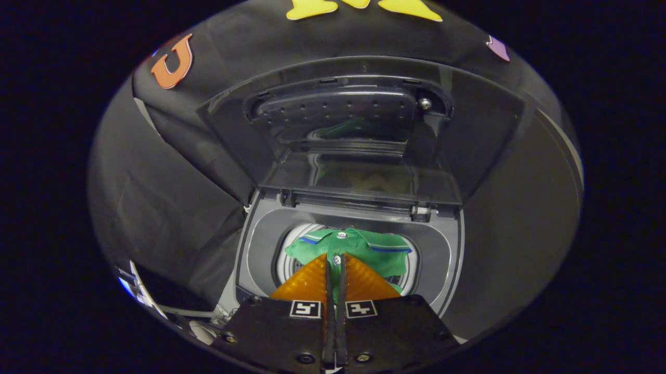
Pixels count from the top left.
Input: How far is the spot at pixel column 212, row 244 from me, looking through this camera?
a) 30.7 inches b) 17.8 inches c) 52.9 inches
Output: a
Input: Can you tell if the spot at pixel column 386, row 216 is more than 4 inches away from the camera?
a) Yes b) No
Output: a
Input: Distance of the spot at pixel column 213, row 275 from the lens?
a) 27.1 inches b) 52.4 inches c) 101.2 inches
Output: a
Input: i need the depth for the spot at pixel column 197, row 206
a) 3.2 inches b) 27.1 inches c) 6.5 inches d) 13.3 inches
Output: b
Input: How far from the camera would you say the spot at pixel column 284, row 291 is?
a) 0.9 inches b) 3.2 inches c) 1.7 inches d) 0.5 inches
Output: b
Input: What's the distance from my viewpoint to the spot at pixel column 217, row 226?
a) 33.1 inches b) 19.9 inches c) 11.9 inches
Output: a
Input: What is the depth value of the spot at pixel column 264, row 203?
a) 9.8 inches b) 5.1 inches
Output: a
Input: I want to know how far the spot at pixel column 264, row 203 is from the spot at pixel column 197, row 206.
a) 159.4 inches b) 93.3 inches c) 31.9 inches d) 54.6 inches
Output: c
